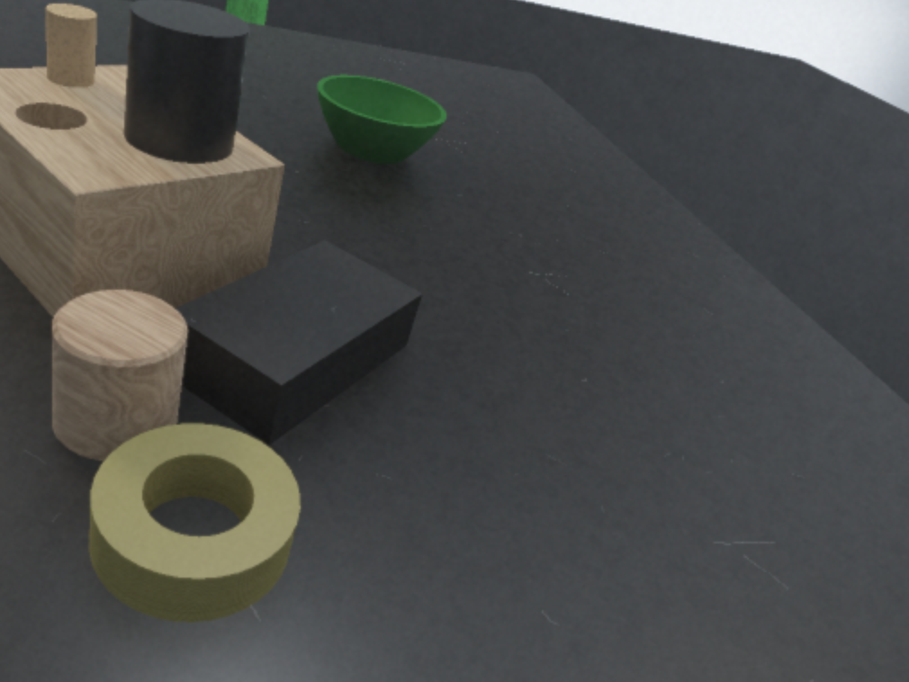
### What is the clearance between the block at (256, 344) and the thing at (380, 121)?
around 16 cm

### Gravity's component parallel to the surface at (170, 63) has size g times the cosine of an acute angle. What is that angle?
around 0°

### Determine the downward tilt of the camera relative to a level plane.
around 32°

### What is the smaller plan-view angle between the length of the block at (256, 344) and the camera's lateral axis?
around 61°

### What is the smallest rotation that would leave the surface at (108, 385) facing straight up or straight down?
around 90°

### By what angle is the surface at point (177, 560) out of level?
around 0°

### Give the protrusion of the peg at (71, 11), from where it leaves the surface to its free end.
around 3 cm

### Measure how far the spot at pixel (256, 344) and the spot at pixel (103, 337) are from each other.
around 6 cm

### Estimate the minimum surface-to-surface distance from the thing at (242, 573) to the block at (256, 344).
around 2 cm

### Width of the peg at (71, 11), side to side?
around 2 cm

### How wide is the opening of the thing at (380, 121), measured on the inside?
around 8 cm

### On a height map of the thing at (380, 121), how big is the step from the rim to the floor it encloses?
around 3 cm

